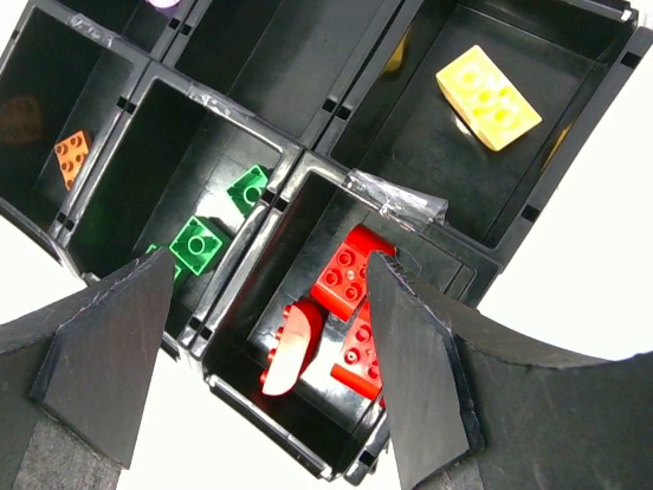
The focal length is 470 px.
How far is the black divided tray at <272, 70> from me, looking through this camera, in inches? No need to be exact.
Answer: 14
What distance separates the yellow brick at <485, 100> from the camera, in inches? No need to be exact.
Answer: 12
